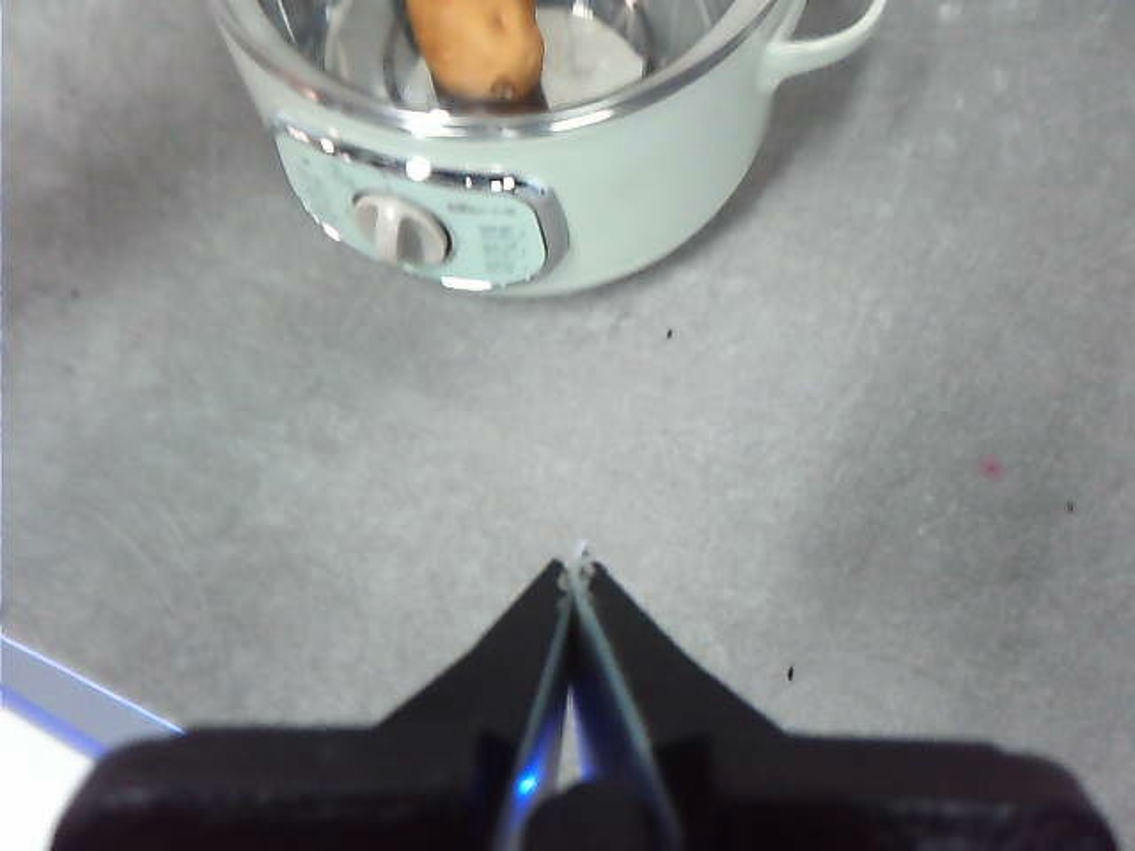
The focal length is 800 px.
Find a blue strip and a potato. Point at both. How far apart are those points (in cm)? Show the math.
Blue strip: pixel (54, 726), depth ≈ 34.5 cm
Potato: pixel (483, 45), depth ≈ 34.1 cm
Offset in the image plane ≈ 34.5 cm
Depth offset = 34.5 − 34.1 = 0.4 cm
Distance = √(offset in the image plane² + depth offset²) = √(34.5² + 0.4²) = 34.5 cm
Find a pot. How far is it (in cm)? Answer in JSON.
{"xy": [554, 194], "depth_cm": 30.2}
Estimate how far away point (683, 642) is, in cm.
34.8
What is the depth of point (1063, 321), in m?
0.391
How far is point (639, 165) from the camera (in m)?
0.306
